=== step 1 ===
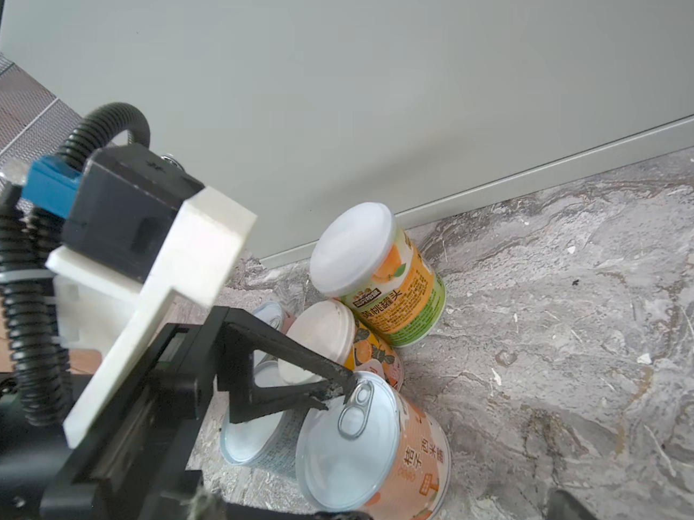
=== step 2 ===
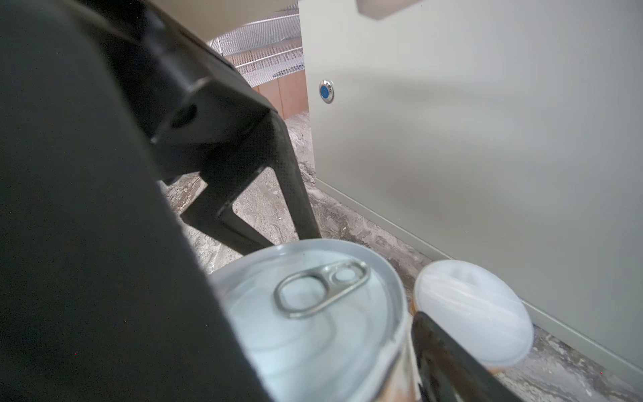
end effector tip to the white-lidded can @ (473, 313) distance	15 cm.
